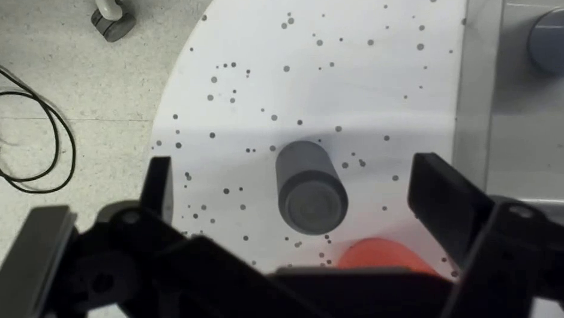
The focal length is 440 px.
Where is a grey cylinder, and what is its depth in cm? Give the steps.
Position in the image: (311, 189)
Endpoints: (278, 190), (341, 184)
Apparent size = sqrt((341 - 278)^2 + (190 - 184)^2) = 63 px
True size: about 2.5 cm
Depth = focal length * true size / apparent size = 440 * 2.5 / 63 = 17.5 cm
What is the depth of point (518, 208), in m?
0.11
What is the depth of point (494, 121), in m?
0.28
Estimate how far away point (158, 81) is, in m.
0.82
